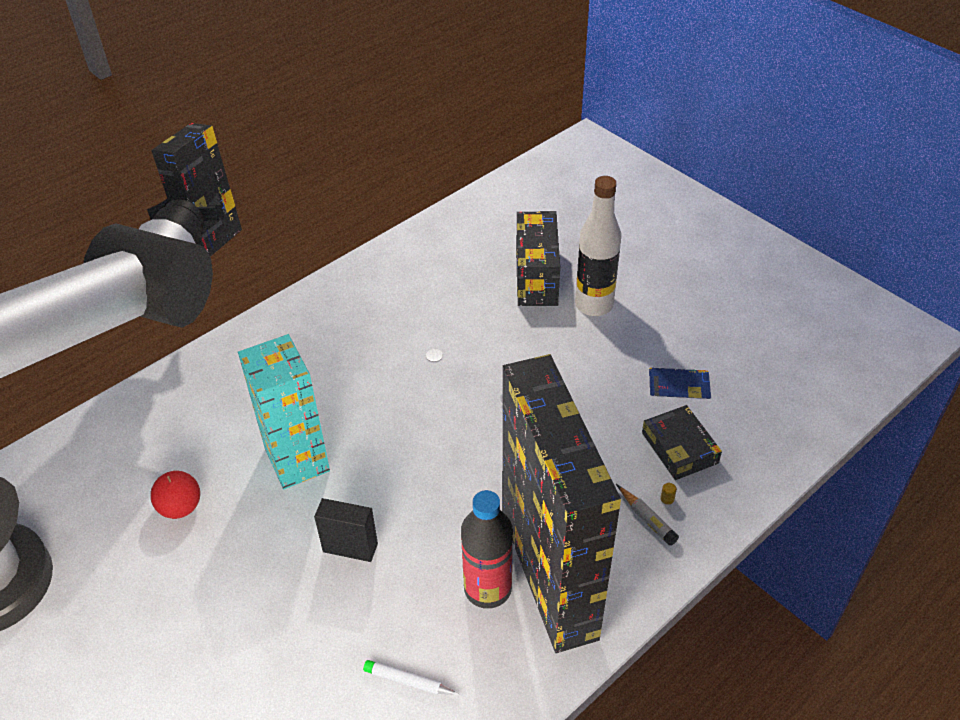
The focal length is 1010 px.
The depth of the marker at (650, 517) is 1.3 meters.
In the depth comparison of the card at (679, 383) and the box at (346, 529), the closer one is the box.
